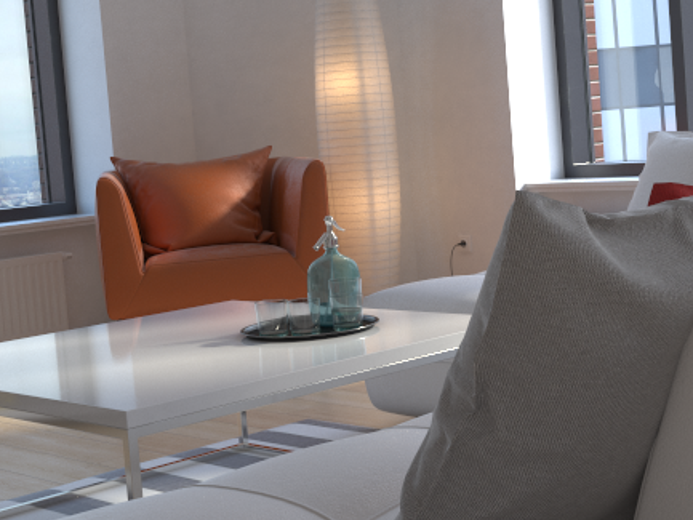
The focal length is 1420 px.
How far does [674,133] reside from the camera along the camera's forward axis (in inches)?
175

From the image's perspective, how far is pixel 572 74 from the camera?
20.8 ft

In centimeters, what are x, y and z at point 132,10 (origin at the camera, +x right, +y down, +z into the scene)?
(-96, -113, 642)

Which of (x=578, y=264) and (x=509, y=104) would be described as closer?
(x=578, y=264)

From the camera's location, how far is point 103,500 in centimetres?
370

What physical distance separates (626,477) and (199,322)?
2272 millimetres

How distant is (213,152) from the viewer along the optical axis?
6667 mm

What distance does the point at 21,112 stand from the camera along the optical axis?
6.58 metres

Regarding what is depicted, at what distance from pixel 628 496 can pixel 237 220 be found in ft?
13.9

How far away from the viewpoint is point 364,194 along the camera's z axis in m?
6.13

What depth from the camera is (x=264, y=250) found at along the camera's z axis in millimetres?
5503

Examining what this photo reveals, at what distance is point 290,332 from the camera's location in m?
3.36

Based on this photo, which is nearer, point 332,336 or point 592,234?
point 592,234

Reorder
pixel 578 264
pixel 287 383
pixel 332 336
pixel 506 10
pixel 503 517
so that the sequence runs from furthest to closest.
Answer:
1. pixel 506 10
2. pixel 332 336
3. pixel 287 383
4. pixel 503 517
5. pixel 578 264

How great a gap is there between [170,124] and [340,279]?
3.39 m

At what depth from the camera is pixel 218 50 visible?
6617mm

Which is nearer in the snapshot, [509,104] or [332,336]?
[332,336]

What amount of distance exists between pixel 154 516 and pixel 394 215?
14.4 ft

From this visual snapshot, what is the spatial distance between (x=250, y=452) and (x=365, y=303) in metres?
0.56

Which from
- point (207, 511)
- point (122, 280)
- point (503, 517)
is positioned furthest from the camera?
point (122, 280)

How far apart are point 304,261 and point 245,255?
228mm

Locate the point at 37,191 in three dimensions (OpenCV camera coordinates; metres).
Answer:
(-1.43, -0.32, 6.65)

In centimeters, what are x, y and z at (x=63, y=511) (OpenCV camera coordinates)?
(-71, 63, 362)
